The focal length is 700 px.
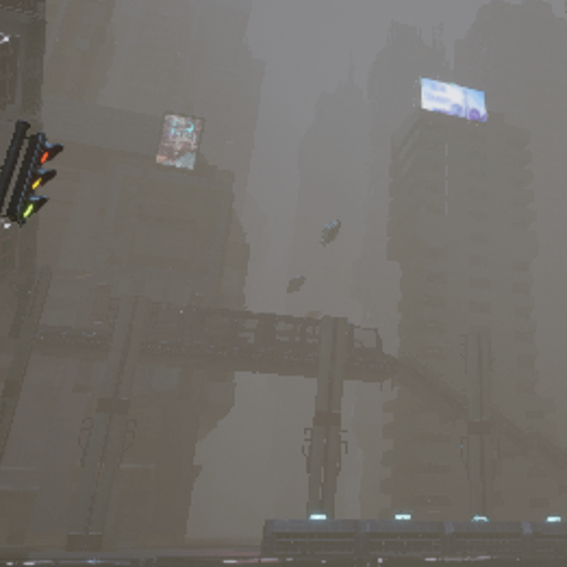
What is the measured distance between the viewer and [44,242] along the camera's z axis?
7940 cm

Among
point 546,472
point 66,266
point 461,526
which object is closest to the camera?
point 461,526

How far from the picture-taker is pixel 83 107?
272ft

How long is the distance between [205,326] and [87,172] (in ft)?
82.6

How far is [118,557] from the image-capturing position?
45.9m

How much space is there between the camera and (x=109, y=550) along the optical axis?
192ft

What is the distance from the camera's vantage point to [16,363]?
175 ft

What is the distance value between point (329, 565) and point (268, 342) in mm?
21110

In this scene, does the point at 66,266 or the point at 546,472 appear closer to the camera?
the point at 546,472

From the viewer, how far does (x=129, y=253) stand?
7683 centimetres

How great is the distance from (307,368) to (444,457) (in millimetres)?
21148

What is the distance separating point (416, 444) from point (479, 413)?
13714mm

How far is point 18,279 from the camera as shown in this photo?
55143mm

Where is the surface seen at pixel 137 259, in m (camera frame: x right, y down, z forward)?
(-13.99, -3.20, 77.15)

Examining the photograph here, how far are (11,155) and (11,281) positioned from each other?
1517 inches

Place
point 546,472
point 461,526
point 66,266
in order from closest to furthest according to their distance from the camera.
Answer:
point 461,526
point 546,472
point 66,266

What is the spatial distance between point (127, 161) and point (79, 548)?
39.9 meters

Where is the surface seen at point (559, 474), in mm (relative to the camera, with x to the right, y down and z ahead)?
(27278, 18484, 67877)

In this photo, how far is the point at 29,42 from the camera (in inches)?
1643

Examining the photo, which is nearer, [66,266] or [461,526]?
[461,526]

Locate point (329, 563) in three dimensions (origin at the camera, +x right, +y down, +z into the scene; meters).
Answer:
(3.53, 17.08, 47.74)

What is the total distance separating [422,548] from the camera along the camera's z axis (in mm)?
48752
